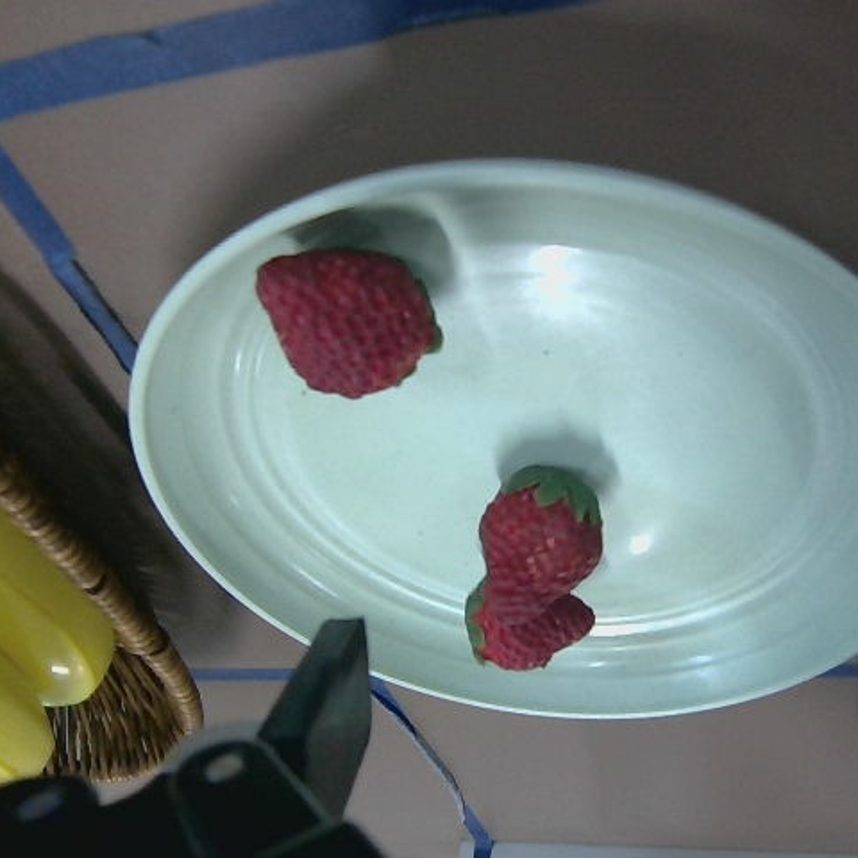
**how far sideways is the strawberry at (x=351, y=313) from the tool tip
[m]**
left: 0.050 m

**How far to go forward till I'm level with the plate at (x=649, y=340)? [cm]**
around 3.6 cm

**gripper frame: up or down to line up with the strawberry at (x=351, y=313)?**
up

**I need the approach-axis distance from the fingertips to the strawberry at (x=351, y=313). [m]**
around 0.010 m

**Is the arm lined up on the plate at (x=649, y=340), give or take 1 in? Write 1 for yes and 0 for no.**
0

